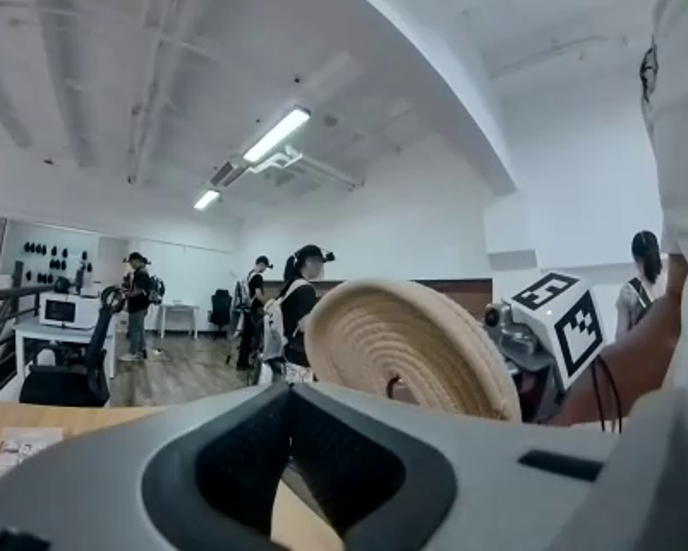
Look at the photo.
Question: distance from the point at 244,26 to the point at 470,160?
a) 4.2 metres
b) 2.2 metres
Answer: b

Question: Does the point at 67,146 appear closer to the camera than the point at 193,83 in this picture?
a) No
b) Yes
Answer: a

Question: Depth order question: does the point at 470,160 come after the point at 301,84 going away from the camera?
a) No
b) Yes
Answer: a

